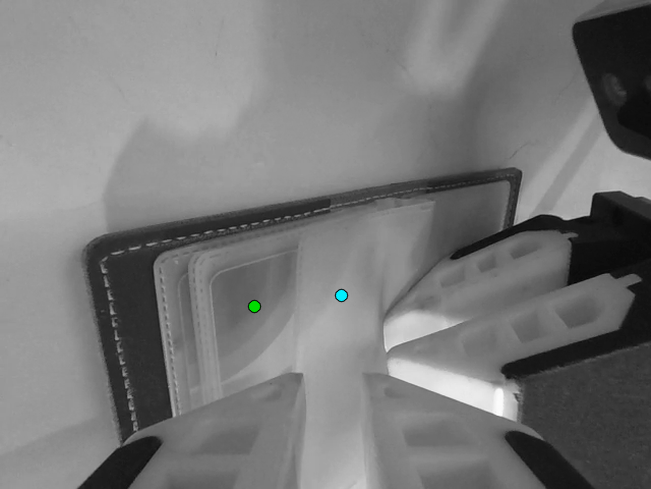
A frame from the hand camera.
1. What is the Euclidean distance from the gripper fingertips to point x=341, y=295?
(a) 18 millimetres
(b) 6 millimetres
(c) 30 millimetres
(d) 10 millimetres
c
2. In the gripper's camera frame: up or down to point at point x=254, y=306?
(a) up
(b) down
a
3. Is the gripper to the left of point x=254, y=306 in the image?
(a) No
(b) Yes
a
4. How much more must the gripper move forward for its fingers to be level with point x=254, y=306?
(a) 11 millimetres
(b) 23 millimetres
a
